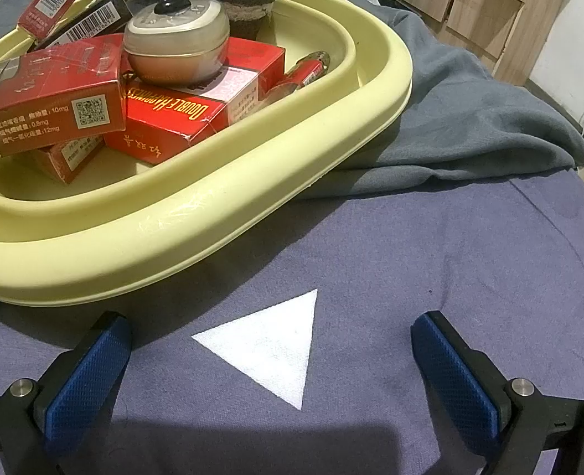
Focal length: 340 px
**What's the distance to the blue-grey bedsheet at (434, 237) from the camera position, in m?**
0.140 m

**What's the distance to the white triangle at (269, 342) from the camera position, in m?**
0.109 m

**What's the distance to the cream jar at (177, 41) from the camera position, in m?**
0.115 m

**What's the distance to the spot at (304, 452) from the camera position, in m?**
0.090 m

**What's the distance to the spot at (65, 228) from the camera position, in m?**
0.089 m

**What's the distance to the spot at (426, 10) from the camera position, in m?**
1.477 m

